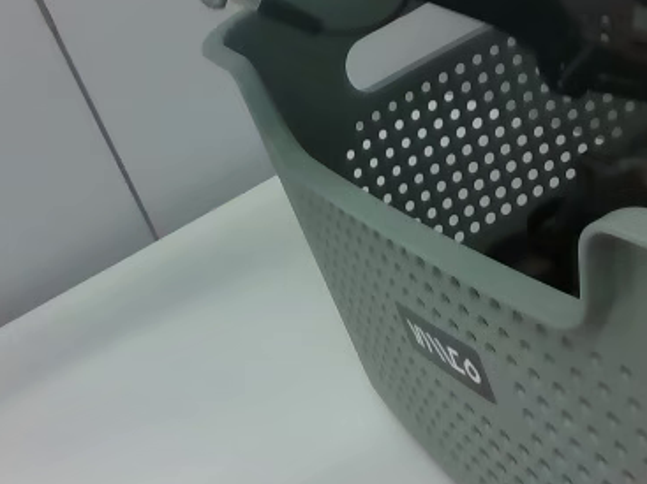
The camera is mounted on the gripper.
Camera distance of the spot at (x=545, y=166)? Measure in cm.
Somewhere near 57.6 cm.
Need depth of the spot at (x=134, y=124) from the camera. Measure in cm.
77.7 cm.
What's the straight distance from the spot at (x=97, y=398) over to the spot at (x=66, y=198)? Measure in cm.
Just about 20.0 cm.
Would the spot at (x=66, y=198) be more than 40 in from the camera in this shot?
No
